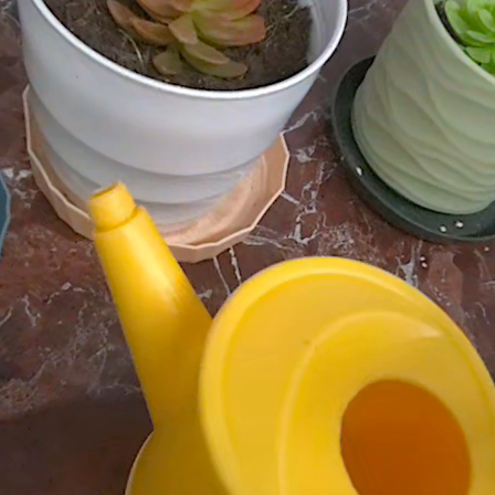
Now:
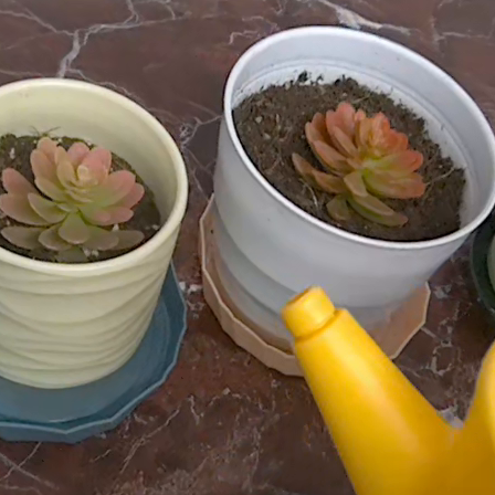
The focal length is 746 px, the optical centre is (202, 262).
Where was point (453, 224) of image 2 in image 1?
[296, 71]
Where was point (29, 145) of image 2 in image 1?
out of view
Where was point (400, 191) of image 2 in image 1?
[237, 36]
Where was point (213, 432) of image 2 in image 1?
[53, 333]
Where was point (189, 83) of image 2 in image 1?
out of view
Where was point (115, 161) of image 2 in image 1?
out of view
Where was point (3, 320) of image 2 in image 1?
out of view
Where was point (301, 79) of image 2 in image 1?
out of view
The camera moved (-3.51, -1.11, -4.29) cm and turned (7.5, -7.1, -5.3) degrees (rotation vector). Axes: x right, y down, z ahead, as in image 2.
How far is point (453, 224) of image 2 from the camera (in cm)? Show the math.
Same point in image 1: (296, 71)
Lens distortion: small, but non-square pixels can throw off triangulation
Estimated depth ≈ 35.6 cm
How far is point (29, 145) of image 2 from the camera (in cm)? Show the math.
Same point in image 1: out of view, so can't triangulate
Estimated depth ≈ 34.6 cm
